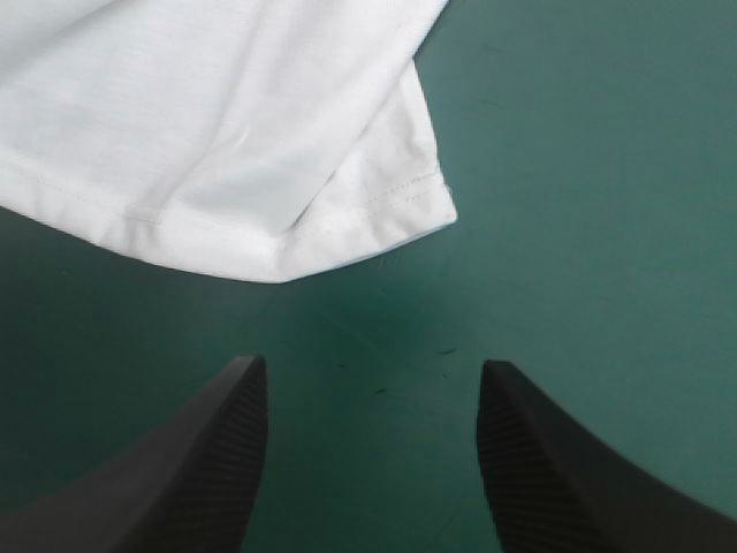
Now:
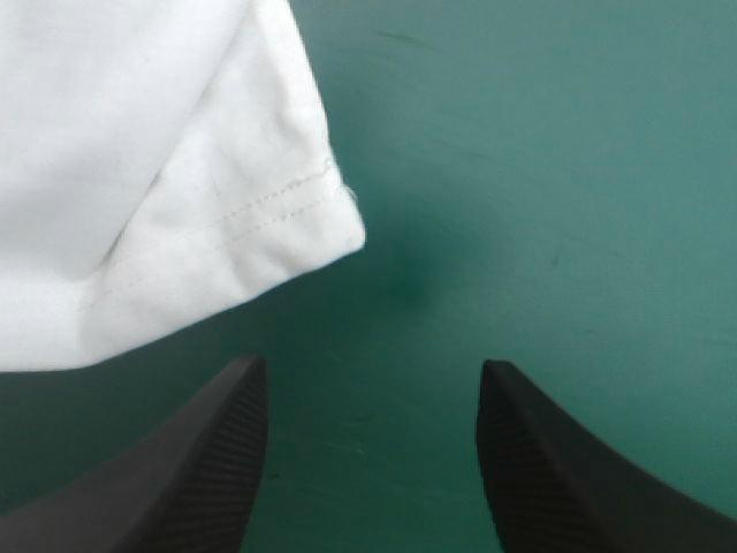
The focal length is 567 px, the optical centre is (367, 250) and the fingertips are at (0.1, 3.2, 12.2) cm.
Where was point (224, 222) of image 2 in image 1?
[369, 204]
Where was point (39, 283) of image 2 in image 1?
[256, 235]
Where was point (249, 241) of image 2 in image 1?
[384, 214]
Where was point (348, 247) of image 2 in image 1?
[446, 220]
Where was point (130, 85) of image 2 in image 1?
[329, 118]
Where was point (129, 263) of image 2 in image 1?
[311, 223]
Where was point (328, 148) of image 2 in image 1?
[437, 160]
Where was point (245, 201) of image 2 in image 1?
[384, 190]
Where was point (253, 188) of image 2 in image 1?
[389, 183]
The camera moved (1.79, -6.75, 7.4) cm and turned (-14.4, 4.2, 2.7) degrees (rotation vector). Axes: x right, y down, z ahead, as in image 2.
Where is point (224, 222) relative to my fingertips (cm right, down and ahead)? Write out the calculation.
In image 1: (369, 204)
Lens distortion: small
Corrected for the turn = (369, 204) rotated by (14.4, -4.2, -2.7) degrees = (320, 55)
Parallax in y = 55 − 222 = -167 px
Pixels from centre = 55 − 250 = -195 px
Depth = (focal length × move down − pixels from centre × move ahead) / parallax = (567 × (-6.75) − (-195) × 7.4) / (-167) = (-3827.25 − (-1443)) / (-167) = -2384.25 / (-167) = 14.3 cm
Right of the camera = (x − centre x) × depth / focal length = (224 − 367) × 14.3 / 567 = -3.6 cm
Down from the camera = (y − centre y) × depth / focal length = (222 − 250) × 14.3 / 567 = -0.7 cm
From the fingertips = (right, down, depth) − fingertips = (-3.6, -0.7, 14.3) − (0.1, 3.2, 12.2) = (-3.7, -3.9, 2.1) cm
Is that point where the fingertips would close? no
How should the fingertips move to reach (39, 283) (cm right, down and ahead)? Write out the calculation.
In image 1: (256, 235)
Lens distortion: small
Corrected for the turn = (256, 235) rotated by (14.4, -4.2, -2.7) degrees = (203, 93)
Parallax in y = 93 − 283 = -190 px
Pixels from centre = 93 − 250 = -157 px
Depth = (focal length × move down − pixels from centre × move ahead) / parallax = (567 × (-6.75) − (-157) × 7.4) / (-190) = (-3827.25 − (-1161.8)) / (-190) = -2665.45 / (-190) = 14.0 cm
Right of the camera ≈ -7.9 cm
Down from the camera ≈ 0.8 cm
From the fingertips = (right, down, depth) − fingertips = (-7.9, 0.8, 14.0) − (0.1, 3.2, 12.2) = (-8.0, -2.4, 1.8) cm
Is that point where the fingertips would close? no
